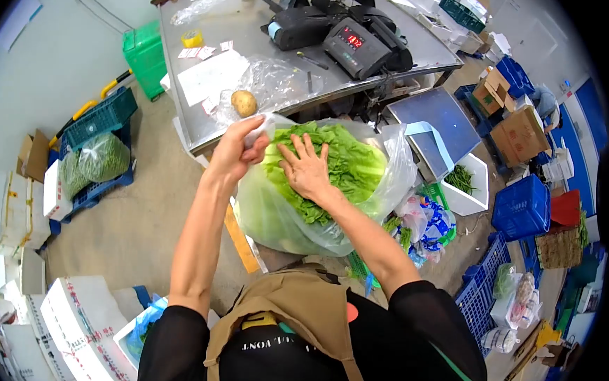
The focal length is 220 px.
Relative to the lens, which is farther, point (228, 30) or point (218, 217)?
point (228, 30)

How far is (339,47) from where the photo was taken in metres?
0.697

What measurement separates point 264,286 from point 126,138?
186.5 centimetres

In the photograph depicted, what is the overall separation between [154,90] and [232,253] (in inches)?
62.98

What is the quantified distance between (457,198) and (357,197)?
1345 mm

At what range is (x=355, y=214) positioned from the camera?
0.405 m

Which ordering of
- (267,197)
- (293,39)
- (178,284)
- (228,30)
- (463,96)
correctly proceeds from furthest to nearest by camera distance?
(463,96) > (228,30) > (293,39) > (267,197) > (178,284)

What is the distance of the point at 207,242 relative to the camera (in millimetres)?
311

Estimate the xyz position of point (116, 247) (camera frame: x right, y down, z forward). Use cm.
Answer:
(-152.7, 45.6, 121.3)

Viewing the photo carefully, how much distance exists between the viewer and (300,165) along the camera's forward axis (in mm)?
460

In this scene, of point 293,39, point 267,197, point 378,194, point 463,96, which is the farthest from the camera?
point 463,96

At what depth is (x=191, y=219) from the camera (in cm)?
30.3

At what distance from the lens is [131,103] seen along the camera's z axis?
1198mm

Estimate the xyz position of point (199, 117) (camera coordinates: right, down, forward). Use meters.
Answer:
(-0.351, -0.251, 0.637)

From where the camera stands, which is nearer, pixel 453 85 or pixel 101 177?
pixel 101 177

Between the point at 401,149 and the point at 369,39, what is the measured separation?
1.609ft

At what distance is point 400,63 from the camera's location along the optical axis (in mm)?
742

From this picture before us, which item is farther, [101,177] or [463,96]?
[463,96]

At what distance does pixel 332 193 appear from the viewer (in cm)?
43.2

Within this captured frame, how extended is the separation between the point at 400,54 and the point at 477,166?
55.29 inches

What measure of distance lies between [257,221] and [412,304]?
382 mm

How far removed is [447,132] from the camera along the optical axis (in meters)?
1.003

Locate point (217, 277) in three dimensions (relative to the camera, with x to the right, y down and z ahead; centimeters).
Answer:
(-55.2, 56.1, 122.5)
